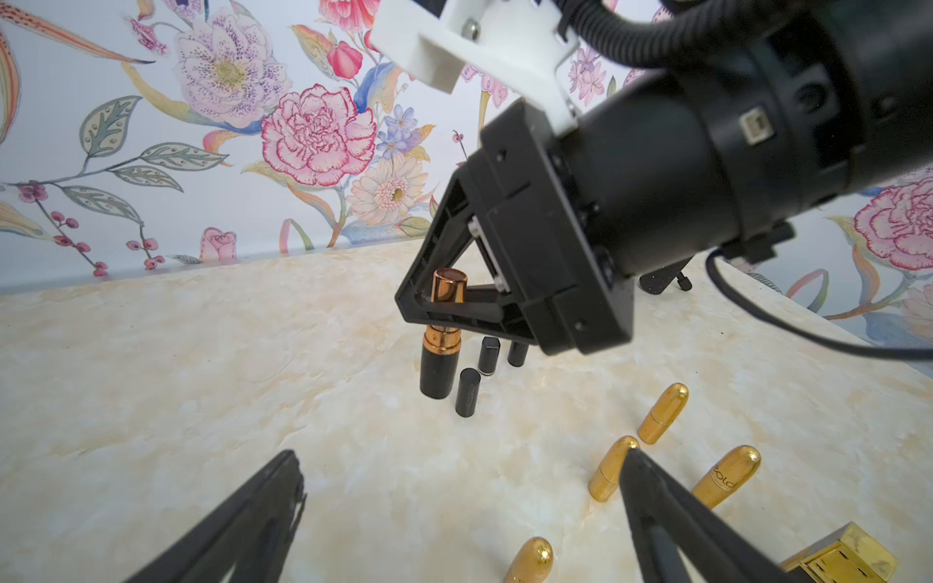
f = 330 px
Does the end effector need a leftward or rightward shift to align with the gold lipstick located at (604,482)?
That's right.

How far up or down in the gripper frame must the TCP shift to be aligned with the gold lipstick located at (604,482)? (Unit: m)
In the gripper frame, the vertical correction needed to align with the gold lipstick located at (604,482) is 0.167 m down.

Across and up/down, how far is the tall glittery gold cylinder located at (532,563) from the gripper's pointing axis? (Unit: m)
Move the gripper 0.040 m to the right and 0.129 m down.

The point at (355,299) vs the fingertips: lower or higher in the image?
The point at (355,299) is higher in the image.

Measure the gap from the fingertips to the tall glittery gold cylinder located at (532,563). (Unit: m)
It measures 0.140 m.

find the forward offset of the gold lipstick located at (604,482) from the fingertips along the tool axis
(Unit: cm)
10.6 cm.

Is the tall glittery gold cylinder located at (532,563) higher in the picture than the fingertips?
No.

